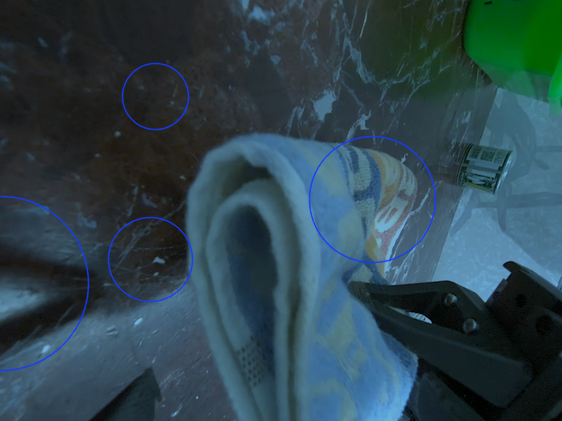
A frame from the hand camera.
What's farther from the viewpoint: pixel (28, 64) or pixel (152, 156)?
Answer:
pixel (152, 156)
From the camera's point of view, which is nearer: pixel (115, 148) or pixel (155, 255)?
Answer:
pixel (115, 148)
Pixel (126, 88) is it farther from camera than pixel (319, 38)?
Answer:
no
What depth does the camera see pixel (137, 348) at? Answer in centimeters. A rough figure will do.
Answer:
12
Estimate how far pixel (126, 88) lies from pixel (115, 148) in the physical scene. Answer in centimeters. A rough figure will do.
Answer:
2
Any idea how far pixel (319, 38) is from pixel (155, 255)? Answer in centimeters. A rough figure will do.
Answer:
13
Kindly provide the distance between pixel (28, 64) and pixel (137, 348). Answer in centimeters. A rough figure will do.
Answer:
10
